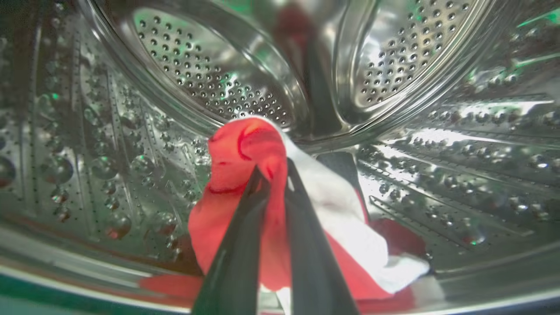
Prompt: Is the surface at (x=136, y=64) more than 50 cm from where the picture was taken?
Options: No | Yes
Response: No

